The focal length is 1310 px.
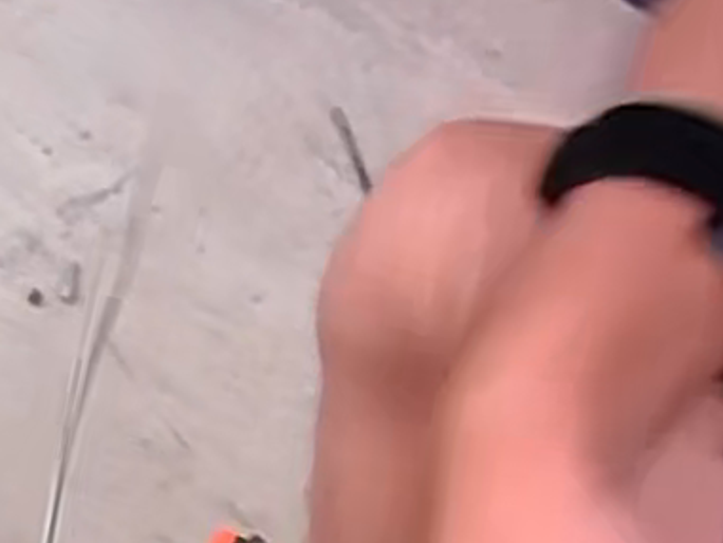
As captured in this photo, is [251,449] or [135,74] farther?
[135,74]

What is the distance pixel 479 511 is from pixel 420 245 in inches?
5.96

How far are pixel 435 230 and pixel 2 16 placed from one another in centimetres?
87.7

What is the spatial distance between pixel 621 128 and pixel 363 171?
0.790 metres

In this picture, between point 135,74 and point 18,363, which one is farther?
point 135,74

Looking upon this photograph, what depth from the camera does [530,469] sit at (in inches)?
10.86

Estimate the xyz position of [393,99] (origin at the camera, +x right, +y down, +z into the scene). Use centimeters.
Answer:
(2.5, -14.9, 117.6)

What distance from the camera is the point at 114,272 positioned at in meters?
0.978

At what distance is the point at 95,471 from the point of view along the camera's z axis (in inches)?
33.87

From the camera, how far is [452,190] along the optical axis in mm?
418

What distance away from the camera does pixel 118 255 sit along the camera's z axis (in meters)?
1.000

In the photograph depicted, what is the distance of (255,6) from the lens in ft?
4.075

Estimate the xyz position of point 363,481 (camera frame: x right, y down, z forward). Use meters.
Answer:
(0.000, 0.078, 0.491)

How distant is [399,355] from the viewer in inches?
17.43

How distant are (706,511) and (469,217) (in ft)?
0.354

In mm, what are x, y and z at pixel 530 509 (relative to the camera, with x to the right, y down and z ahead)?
(33, 48, 271)

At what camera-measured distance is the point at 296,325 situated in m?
0.972

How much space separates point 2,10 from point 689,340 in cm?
101.0

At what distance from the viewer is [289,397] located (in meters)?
0.920

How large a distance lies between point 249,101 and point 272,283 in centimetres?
20.8
